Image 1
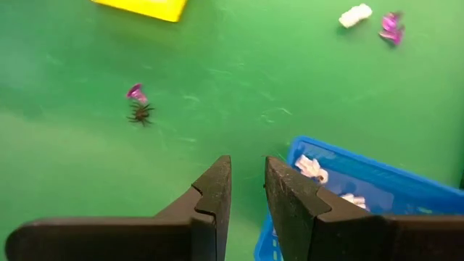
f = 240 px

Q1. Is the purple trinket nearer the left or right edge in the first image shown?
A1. right

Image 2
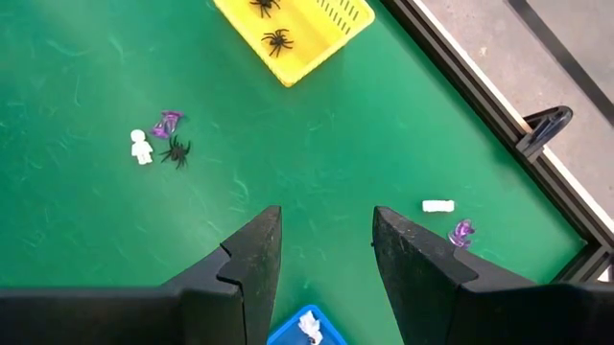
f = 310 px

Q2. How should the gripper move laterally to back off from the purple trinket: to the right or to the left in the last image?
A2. right

